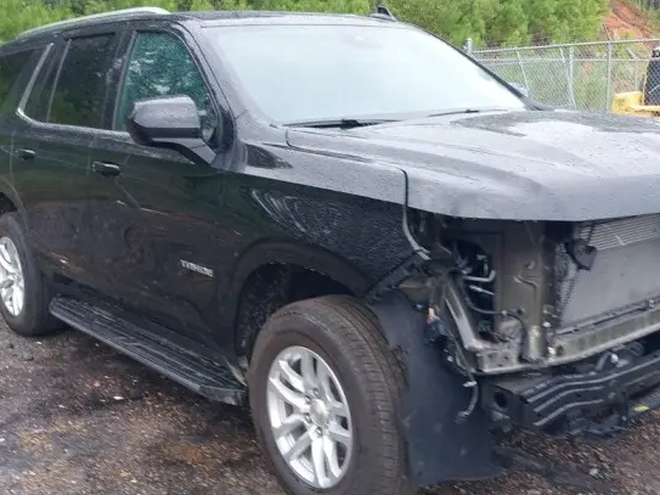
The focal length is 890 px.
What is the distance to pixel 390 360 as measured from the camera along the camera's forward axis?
118 inches

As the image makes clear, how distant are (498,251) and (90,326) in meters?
2.54

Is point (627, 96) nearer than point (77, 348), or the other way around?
point (77, 348)

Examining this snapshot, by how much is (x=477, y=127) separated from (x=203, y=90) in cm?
118

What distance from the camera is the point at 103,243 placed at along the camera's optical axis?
14.7ft

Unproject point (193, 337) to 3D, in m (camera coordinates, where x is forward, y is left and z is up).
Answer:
(4.02, 0.61, -0.40)

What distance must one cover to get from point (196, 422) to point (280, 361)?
44.1 inches

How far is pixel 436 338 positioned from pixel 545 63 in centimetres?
1272

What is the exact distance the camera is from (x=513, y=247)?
287 centimetres

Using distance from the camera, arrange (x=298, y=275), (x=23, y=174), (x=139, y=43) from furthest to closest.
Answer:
(x=23, y=174) → (x=139, y=43) → (x=298, y=275)

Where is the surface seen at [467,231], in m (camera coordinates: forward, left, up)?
(2.89, -0.45, 0.05)

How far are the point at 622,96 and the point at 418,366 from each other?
11371 millimetres

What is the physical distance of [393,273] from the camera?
9.55 ft

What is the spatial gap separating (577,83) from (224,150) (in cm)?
1341

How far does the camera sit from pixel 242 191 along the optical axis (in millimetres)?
3463

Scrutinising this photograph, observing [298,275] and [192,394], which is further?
[192,394]

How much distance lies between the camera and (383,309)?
3.04 metres

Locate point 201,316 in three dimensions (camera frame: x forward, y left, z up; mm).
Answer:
(3870, 558, -299)

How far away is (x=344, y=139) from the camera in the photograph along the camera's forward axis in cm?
327

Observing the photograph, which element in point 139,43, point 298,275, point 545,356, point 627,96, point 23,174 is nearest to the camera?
point 545,356

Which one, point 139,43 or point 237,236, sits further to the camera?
point 139,43

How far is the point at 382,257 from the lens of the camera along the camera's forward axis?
292cm

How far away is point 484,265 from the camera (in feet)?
9.60
